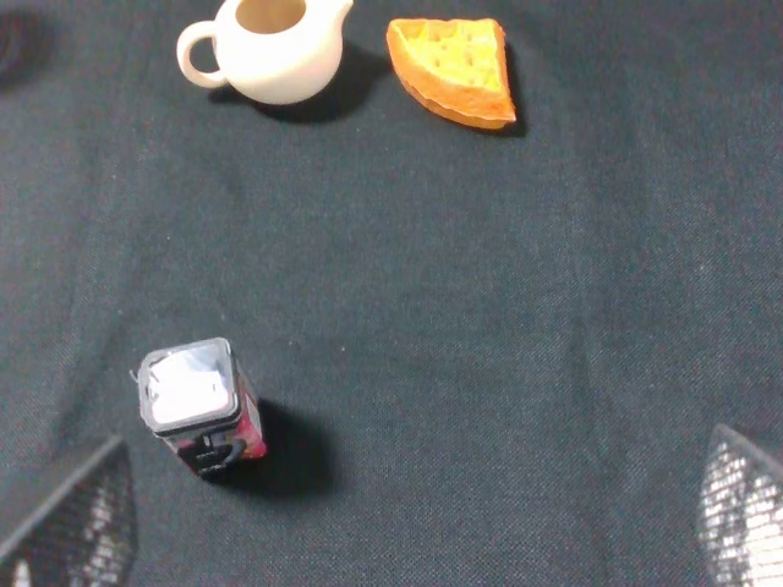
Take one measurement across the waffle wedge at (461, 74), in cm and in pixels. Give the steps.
Real size: about 7.7 cm
Endpoints: (397, 74), (507, 74)
Size in the image = 507 - 397 = 110 px
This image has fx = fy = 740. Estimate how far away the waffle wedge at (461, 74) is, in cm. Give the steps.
Depth = focal length * real size / size in the image = 740 * 7.7 / 110 = 51.8 cm
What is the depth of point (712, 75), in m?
0.53
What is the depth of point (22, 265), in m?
0.47
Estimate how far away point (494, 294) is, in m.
0.45
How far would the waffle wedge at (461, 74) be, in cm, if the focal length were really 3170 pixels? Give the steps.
Depth = focal length * real size / size in the image = 3170 * 7.7 / 110 = 221.9 cm
